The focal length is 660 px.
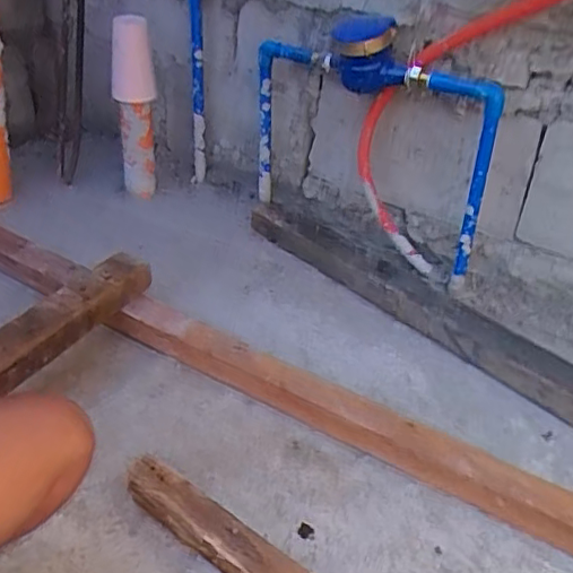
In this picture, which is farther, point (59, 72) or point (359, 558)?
point (59, 72)

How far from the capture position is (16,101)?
1.523 m

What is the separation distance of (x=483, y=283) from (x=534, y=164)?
0.692ft

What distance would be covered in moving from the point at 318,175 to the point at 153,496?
772 mm

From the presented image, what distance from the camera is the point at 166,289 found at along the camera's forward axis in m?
1.175

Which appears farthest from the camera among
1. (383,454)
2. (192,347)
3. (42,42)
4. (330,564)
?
(42,42)

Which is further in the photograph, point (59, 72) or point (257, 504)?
point (59, 72)

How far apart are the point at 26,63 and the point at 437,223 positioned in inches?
38.71

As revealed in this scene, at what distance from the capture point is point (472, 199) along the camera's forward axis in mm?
1056

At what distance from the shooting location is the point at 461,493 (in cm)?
73.7

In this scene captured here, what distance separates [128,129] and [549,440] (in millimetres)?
935

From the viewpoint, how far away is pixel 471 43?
1078mm

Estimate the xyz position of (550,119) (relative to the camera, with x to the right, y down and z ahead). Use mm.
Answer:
(421, -266, 1054)

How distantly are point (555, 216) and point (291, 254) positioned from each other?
0.447 meters

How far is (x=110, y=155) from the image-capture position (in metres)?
1.356

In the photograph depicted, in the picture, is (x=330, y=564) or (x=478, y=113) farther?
(x=478, y=113)

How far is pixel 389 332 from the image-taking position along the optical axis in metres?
1.030

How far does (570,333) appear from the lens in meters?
1.061

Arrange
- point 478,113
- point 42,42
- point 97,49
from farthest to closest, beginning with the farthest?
point 42,42 → point 97,49 → point 478,113

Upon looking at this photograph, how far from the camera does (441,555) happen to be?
687 millimetres

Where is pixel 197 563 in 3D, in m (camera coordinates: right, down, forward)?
(-0.090, 0.279, 0.665)

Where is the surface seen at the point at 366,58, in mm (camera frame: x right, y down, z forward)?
(130, -369, 1071)

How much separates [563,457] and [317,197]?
2.232 feet
